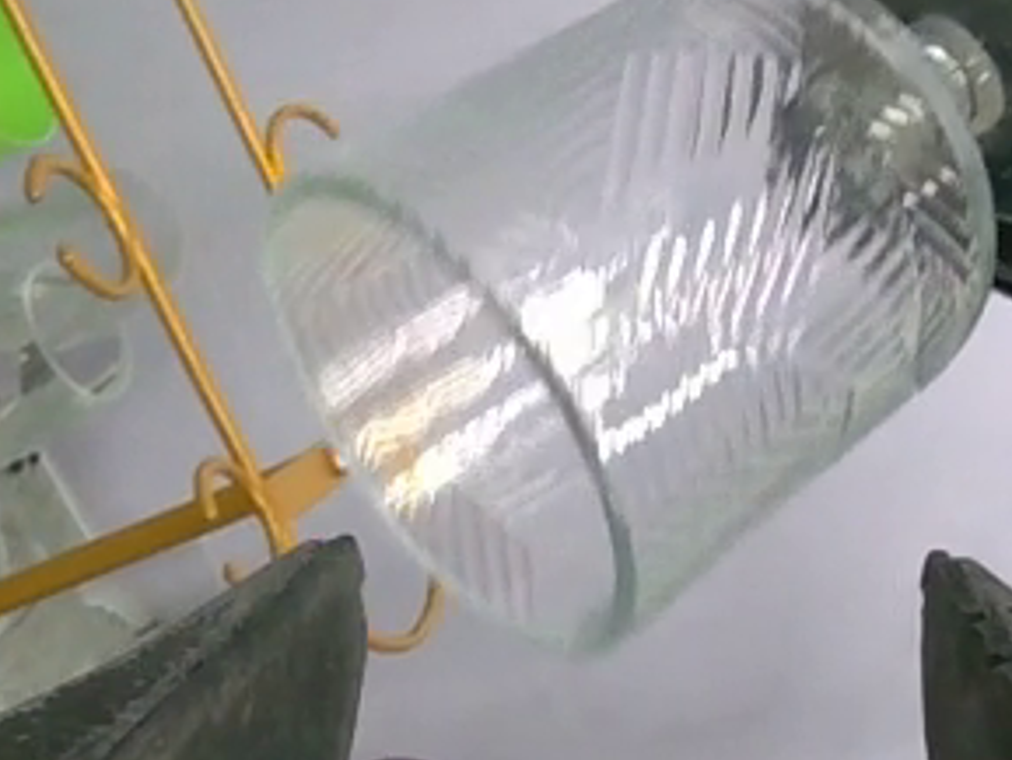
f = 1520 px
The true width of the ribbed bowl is 59 mm.
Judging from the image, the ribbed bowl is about 86 mm long.
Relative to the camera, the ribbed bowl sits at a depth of 157 mm.
